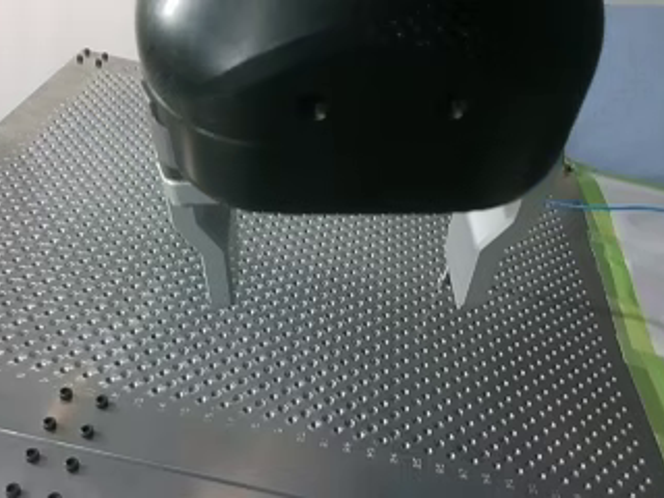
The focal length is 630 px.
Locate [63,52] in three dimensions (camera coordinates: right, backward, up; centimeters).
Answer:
(-65.4, -152.2, 47.8)

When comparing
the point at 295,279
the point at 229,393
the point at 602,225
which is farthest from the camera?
the point at 602,225

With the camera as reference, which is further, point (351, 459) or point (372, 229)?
point (372, 229)

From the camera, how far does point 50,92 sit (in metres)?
0.897

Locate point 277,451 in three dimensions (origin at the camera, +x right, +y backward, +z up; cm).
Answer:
(-4.5, -50.9, -16.5)

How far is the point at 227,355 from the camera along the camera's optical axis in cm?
57.8

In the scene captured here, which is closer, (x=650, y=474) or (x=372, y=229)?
(x=650, y=474)

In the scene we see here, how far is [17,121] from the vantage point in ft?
2.686

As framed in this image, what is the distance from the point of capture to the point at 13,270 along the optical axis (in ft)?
1.980

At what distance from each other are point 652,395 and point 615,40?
908 mm

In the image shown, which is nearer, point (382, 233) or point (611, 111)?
point (382, 233)

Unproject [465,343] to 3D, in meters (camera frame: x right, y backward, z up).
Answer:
(0.139, -0.663, -0.098)

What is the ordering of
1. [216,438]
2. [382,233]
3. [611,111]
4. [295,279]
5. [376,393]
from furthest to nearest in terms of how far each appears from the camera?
[611,111], [382,233], [295,279], [376,393], [216,438]

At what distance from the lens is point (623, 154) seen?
3.989 feet

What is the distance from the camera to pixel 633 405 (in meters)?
0.643

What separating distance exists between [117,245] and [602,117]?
0.984 meters

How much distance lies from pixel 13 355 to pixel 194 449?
0.588ft

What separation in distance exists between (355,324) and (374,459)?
15.8 centimetres

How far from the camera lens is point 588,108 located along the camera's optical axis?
1266 mm

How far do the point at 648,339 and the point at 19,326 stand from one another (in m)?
0.663

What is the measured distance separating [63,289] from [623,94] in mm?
1119

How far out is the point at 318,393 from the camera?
0.566 metres

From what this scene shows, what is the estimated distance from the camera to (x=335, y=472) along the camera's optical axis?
506 millimetres
